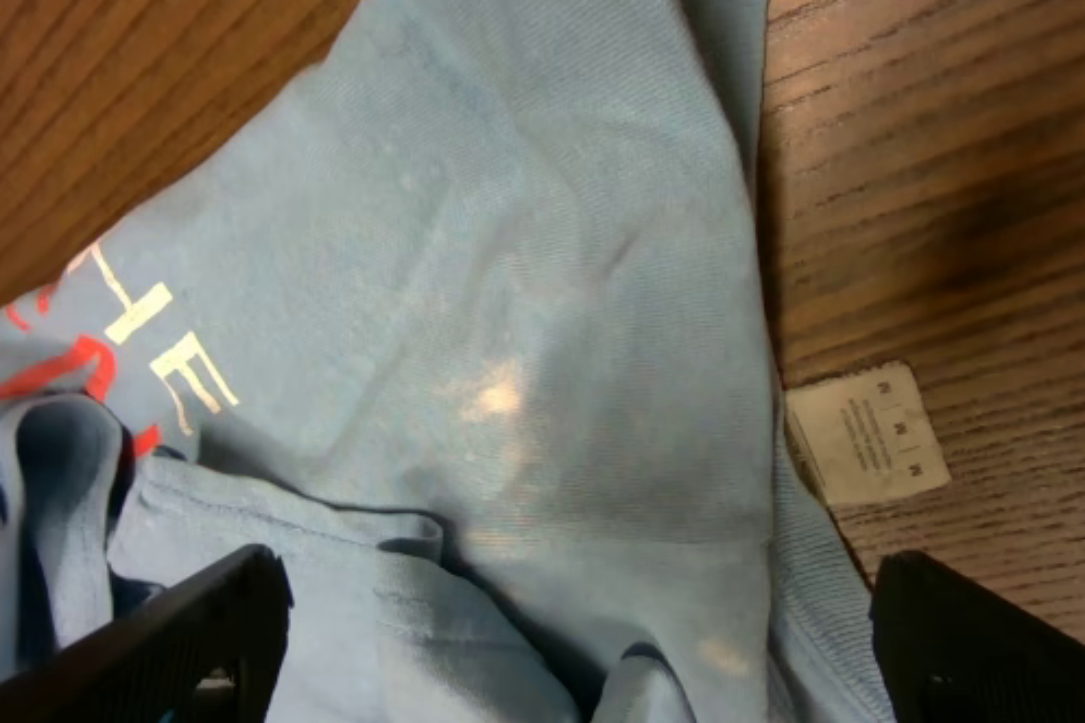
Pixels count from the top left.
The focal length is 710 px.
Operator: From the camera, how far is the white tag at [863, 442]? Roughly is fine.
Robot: 0.14 m.
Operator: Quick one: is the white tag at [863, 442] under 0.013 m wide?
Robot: No.
